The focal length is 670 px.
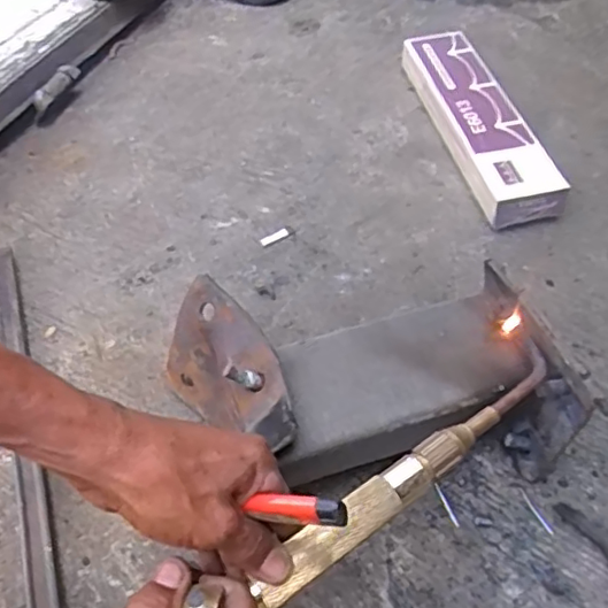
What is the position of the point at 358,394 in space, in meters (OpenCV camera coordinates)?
(0.041, 0.069, 0.511)

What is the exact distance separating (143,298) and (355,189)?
268 millimetres

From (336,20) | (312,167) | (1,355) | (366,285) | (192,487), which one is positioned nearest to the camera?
(1,355)

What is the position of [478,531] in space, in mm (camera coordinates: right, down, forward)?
(140, 182, 537)

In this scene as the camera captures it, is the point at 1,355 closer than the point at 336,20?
Yes

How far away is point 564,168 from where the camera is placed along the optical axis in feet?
2.530

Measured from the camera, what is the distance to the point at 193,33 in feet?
3.503

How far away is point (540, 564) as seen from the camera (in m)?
0.521

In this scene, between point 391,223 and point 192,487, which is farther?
point 391,223

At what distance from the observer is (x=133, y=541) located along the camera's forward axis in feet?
1.759

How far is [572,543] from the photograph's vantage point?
1.740 ft

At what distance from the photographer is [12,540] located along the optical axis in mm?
541

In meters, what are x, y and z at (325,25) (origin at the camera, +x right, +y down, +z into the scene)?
(0.033, -0.417, 1.000)

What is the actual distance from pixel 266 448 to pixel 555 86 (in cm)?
68.4

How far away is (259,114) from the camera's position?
874 millimetres

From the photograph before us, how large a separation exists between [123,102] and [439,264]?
532mm

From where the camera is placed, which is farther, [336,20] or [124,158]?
[336,20]

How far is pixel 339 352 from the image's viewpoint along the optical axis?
0.542 metres

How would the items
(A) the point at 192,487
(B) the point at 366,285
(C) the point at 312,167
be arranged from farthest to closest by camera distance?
(C) the point at 312,167, (B) the point at 366,285, (A) the point at 192,487

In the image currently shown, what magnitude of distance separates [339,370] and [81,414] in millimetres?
248

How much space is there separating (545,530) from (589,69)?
0.618 meters

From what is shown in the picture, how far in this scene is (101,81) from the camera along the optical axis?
995 millimetres

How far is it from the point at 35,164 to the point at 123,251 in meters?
0.241
